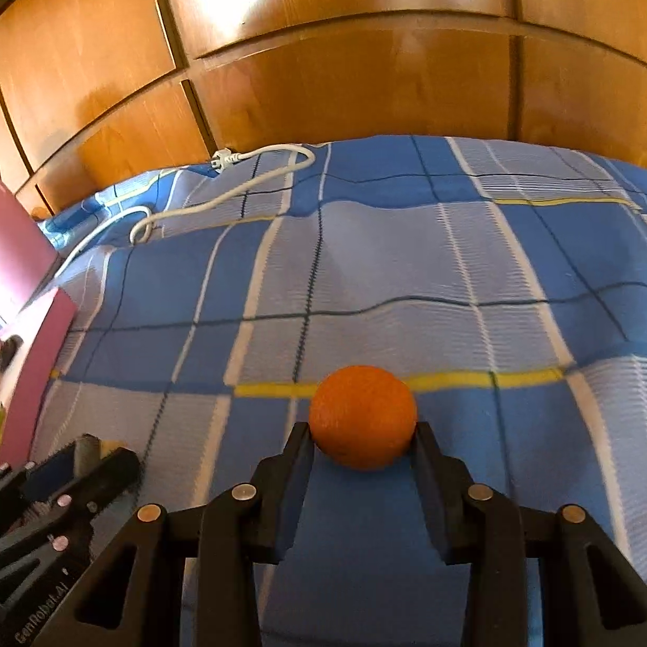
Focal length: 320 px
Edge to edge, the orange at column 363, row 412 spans 38mm.
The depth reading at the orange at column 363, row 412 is 109mm.
